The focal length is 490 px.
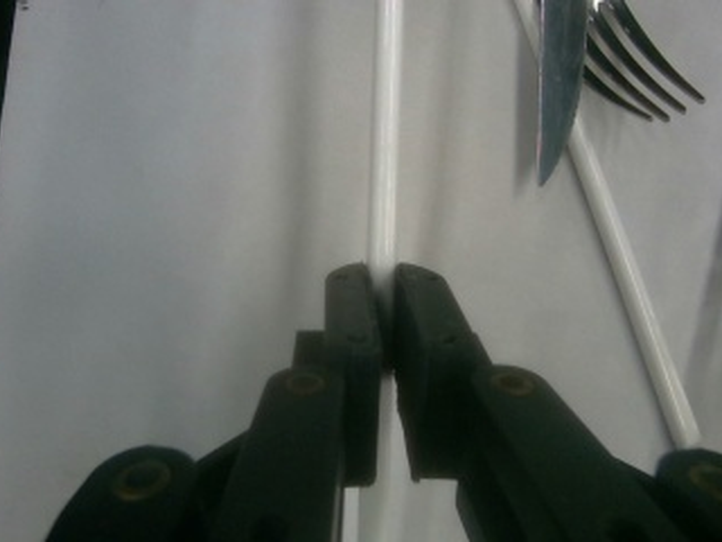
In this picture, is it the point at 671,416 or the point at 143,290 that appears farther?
the point at 671,416

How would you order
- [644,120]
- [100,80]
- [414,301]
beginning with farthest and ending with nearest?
[644,120]
[100,80]
[414,301]

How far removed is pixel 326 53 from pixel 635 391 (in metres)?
0.14

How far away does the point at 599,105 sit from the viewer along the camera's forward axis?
0.15m

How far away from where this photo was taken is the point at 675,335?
6.44 inches

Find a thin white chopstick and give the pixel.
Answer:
(382, 136)

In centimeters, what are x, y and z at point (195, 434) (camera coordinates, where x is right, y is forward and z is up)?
(-5.0, 14.6, -4.9)

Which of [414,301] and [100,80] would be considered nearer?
[414,301]

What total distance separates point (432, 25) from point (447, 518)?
153 mm

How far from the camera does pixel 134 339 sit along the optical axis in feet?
0.46

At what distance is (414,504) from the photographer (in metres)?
0.16

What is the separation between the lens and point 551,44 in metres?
0.14

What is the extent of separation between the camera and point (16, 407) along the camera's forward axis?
13.8cm

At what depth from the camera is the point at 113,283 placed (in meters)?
0.14

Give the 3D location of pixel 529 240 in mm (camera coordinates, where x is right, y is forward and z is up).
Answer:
(52, 155, 9)

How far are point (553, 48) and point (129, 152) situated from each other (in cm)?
12.6

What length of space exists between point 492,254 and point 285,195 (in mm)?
66

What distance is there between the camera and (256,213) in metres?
0.14
